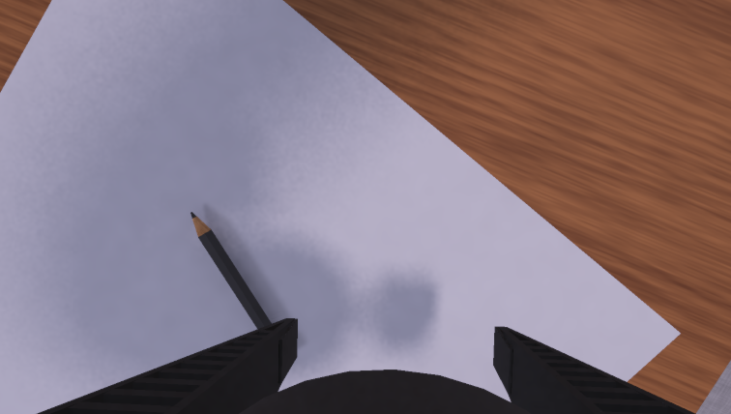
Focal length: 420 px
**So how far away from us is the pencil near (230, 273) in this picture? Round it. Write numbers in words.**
Nine inches.

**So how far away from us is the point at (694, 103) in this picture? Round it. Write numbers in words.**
Eight inches.

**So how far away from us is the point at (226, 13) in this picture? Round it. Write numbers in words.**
Eight inches.

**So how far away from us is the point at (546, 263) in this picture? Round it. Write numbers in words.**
Eight inches.

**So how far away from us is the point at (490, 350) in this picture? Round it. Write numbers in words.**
Nine inches.

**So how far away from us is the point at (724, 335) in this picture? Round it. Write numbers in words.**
Eight inches.

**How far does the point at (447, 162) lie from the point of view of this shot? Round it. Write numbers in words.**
Eight inches.

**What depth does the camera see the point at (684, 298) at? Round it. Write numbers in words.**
Eight inches.

